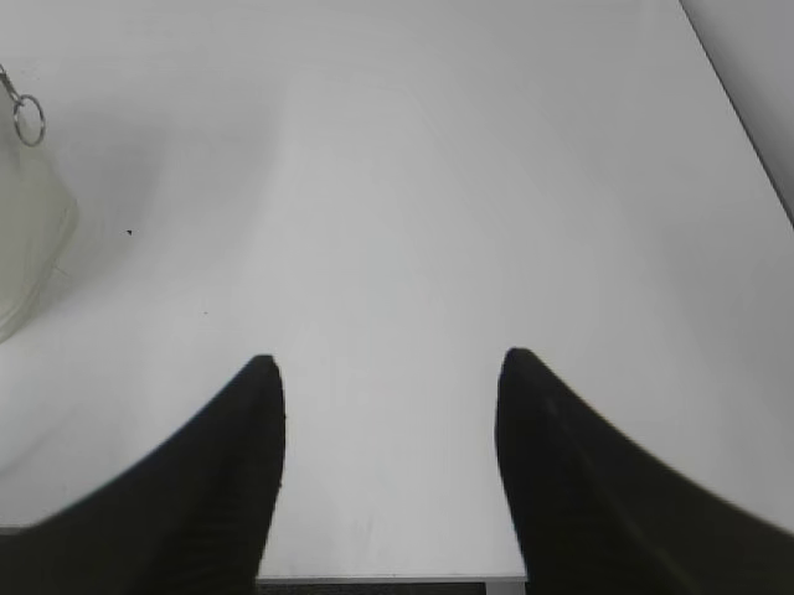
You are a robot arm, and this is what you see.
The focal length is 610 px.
**Report fingertip-to-bag at (31,236) range.**
around 32.5 cm

